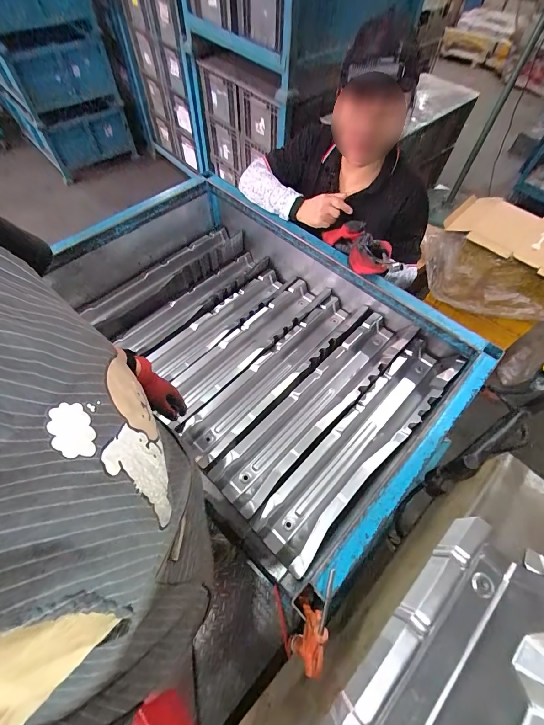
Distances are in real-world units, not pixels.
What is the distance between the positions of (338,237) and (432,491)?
666mm

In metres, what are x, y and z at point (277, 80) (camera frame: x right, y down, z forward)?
(0.031, -1.509, 1.703)

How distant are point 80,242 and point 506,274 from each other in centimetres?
176.4

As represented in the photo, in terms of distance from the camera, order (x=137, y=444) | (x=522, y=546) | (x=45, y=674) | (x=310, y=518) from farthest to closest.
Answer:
(x=310, y=518) → (x=522, y=546) → (x=137, y=444) → (x=45, y=674)

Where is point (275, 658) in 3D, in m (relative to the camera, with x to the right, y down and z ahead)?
(0.010, 0.888, 0.953)

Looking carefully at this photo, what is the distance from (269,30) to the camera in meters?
1.661

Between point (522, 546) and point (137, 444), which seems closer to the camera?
point (137, 444)

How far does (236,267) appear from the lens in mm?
1169

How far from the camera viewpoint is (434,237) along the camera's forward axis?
5.359 feet

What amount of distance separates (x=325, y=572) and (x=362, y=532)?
0.271 ft

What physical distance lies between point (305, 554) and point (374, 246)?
2.191ft

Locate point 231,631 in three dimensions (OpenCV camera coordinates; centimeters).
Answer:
(-12.9, 85.3, 100.7)

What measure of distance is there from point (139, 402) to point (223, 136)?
2.725m

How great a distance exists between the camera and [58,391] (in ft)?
0.756

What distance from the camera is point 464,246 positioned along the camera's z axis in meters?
1.553

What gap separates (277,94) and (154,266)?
1.343m

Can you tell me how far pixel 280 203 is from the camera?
0.918 metres

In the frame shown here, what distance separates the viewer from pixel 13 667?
0.151m

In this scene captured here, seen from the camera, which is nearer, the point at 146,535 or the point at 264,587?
the point at 146,535

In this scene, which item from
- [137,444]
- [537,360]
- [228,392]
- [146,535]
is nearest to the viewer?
[146,535]

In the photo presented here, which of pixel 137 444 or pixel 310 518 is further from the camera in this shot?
pixel 310 518

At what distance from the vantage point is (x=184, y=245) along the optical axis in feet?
3.695

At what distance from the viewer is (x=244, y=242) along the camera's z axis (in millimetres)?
1166
